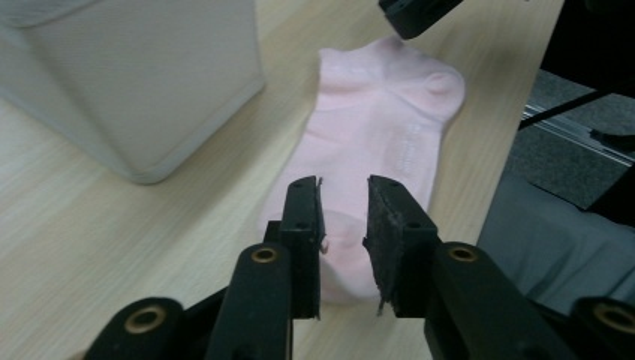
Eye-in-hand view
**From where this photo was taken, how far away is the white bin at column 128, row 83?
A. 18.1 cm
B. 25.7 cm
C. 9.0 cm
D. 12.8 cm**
D

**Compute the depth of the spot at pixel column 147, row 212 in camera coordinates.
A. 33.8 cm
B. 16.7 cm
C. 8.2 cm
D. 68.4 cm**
B

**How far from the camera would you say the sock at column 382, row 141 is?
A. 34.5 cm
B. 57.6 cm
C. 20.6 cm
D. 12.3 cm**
C

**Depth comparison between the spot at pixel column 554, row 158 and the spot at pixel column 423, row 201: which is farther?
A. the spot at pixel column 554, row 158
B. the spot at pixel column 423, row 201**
A

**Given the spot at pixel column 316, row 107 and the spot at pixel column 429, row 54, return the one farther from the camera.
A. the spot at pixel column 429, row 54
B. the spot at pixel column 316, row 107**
A

